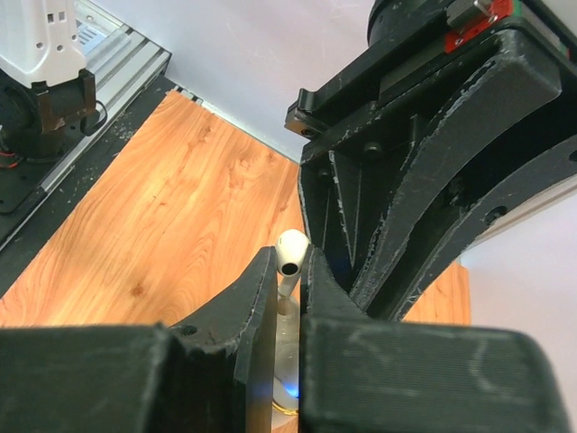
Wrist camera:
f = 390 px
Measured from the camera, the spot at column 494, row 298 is seventy-four centimetres away.
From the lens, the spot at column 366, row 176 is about fifteen centimetres away.
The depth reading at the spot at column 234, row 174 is sixty-four centimetres.
